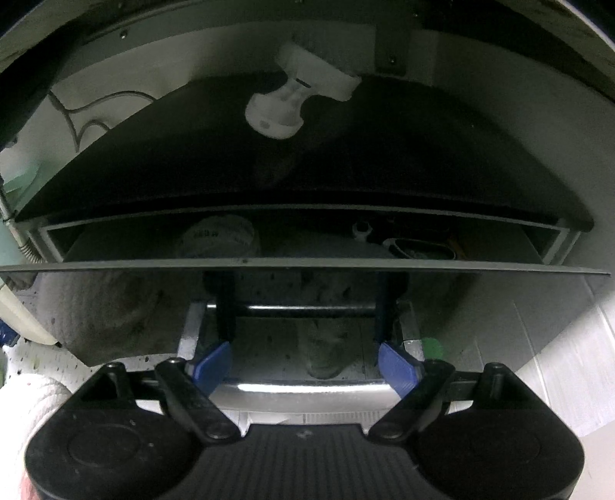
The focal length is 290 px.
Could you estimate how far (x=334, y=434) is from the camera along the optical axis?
0.06 meters

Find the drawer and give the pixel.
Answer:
(308, 267)
